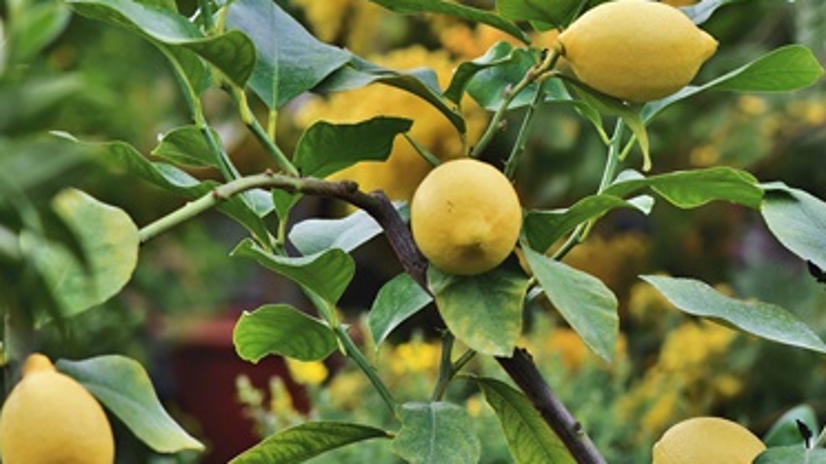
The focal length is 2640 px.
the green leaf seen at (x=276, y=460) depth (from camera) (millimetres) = 1631
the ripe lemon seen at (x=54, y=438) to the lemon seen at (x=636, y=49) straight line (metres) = 0.392
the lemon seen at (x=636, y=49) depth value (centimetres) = 151.2
